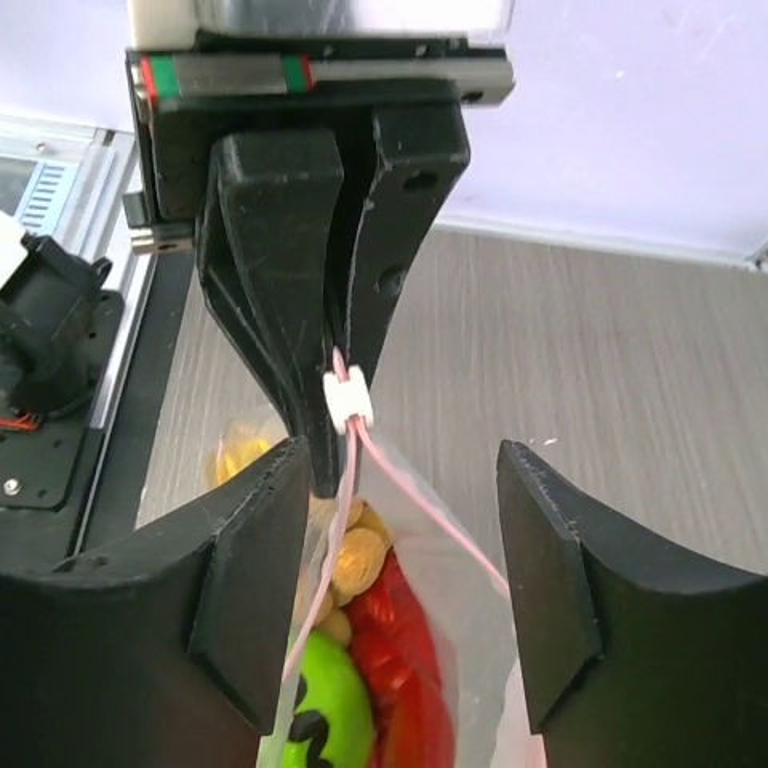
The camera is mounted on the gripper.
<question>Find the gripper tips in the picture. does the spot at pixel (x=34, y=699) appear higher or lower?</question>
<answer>Lower.</answer>
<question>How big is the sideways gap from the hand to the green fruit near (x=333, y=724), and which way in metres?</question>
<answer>Left by 0.029 metres.</answer>
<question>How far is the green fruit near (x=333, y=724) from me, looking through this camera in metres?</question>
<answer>0.249 metres.</answer>
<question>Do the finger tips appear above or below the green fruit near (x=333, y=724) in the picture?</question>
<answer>Above.</answer>
